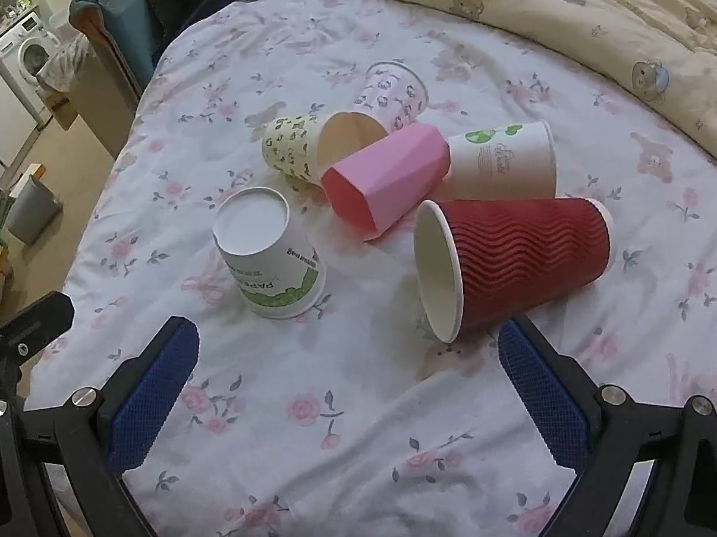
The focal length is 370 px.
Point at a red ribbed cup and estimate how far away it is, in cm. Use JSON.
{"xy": [511, 263], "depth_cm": 18.4}
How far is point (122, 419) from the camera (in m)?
0.06
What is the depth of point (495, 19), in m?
0.43
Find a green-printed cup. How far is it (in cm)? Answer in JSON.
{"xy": [267, 254], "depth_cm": 21.5}
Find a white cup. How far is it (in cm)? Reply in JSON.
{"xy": [505, 165], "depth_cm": 25.3}
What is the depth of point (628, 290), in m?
0.21
